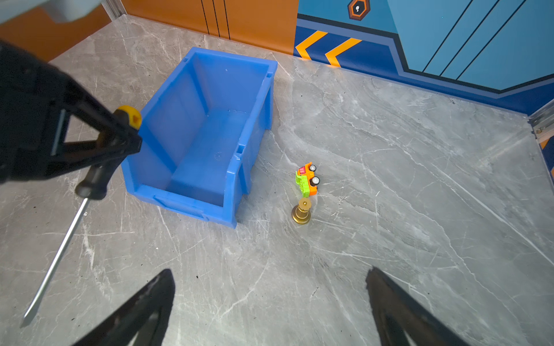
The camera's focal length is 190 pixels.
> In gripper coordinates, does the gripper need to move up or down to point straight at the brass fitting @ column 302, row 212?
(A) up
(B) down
(B)
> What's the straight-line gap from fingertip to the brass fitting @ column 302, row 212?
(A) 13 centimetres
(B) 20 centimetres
(B)
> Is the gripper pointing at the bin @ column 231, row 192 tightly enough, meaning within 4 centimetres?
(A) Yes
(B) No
(B)
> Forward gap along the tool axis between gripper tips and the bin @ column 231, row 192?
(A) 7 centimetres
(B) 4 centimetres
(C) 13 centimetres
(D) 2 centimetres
(C)
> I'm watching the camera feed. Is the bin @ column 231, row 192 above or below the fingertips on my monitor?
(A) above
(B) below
(A)
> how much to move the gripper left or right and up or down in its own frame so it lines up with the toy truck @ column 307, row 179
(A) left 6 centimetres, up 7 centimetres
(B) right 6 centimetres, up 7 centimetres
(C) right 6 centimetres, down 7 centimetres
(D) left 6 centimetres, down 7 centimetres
(C)
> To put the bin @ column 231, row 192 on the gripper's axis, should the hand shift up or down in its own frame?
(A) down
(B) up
(A)
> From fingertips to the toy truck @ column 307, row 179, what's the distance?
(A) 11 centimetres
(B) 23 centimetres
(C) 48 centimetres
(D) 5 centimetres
(B)
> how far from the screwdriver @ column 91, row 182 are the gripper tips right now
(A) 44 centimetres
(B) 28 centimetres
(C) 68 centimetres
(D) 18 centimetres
(D)
